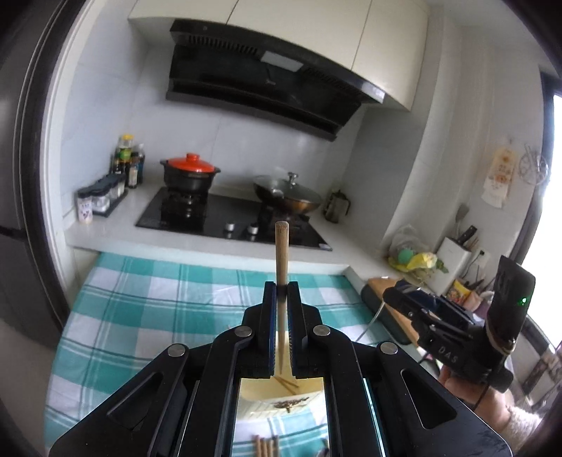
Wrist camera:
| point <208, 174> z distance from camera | 30.2 inches |
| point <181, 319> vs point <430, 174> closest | point <181, 319> |
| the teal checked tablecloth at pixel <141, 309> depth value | 16.3 inches |
